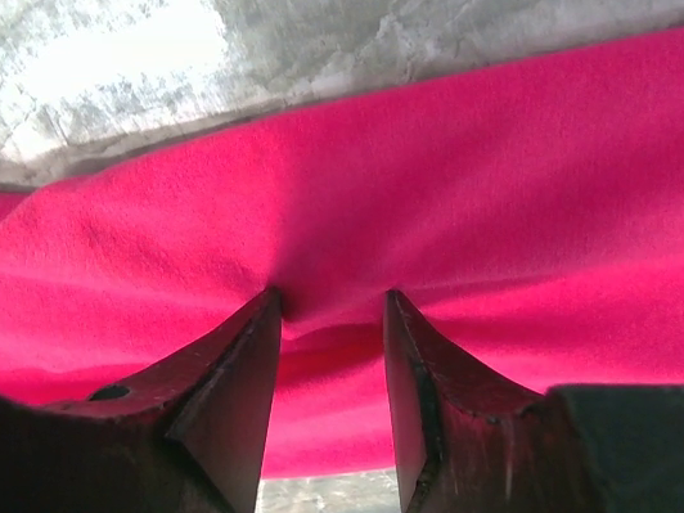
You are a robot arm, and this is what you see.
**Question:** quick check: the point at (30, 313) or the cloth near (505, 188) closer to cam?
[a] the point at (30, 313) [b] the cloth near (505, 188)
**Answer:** b

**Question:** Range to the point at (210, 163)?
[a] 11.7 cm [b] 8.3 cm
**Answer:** a

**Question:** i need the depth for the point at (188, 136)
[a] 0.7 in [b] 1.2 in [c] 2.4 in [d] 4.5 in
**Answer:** d

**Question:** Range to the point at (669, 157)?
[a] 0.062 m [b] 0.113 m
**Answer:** b

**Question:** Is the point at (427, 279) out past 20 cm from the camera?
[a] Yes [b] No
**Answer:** b

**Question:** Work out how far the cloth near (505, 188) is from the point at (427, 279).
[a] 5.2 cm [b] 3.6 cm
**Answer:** b

